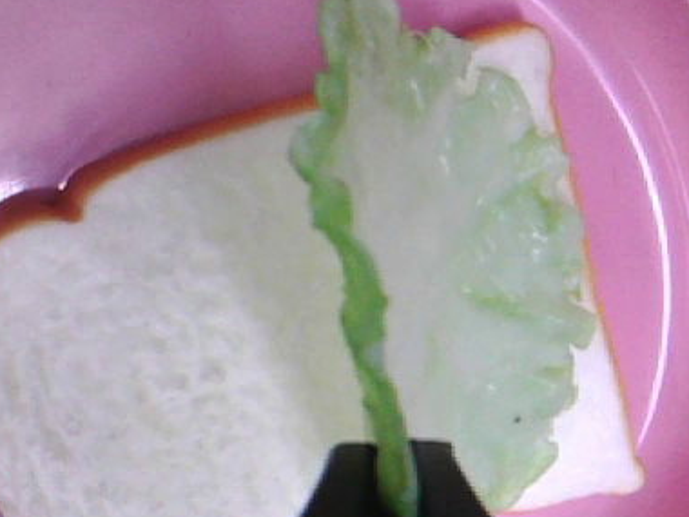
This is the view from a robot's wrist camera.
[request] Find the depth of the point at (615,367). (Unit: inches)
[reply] Around 7.7 inches.
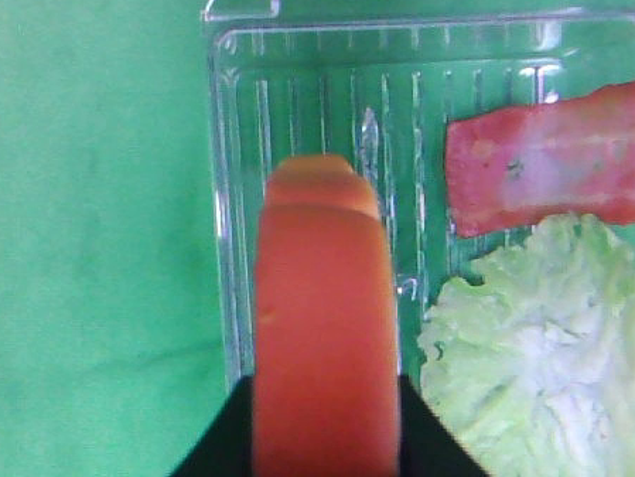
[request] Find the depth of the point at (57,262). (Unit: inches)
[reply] Around 9.5 inches.
